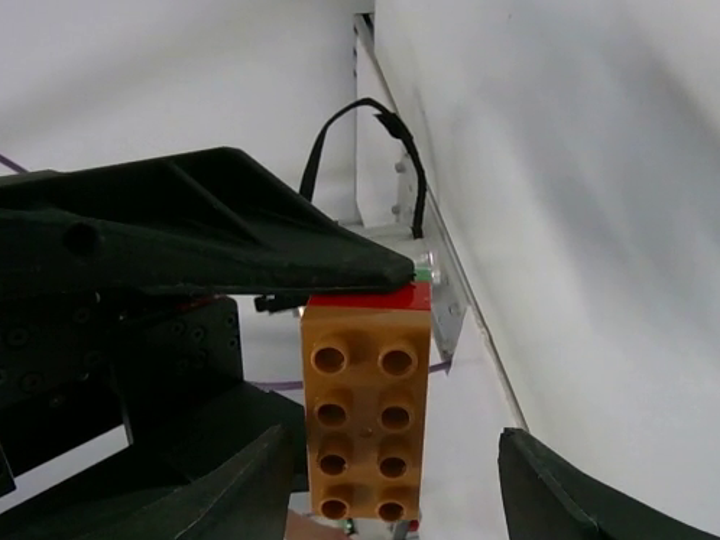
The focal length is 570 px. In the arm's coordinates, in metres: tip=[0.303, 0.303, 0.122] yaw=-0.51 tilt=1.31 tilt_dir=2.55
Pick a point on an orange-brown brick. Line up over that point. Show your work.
Orange-brown brick: pixel (365, 342)
Spot straight below the gripper: (396, 436)
Gap right in the picture ≈ -0.010 m
Gap up in the picture ≈ 0.026 m
Picture right, in the arm's axes = (cos(yaw), sin(yaw)) = (cos(-0.51), sin(-0.51)) = (0.873, -0.488)
Picture up, in the arm's axes = (-sin(yaw), cos(yaw)) = (0.488, 0.873)
Move = gap right × picture right + gap up × picture up = -0.010 × (0.873, -0.488) + 0.026 × (0.488, 0.873) = (0.004, 0.028) m
Target = tip + move = (0.303, 0.303) + (0.004, 0.028) = (0.307, 0.331) m
Length of the move = √(0.004² + 0.028²) = 0.028 m
Already lined up (within 0.02 m)? 0.028 ≥ 0.02, so no
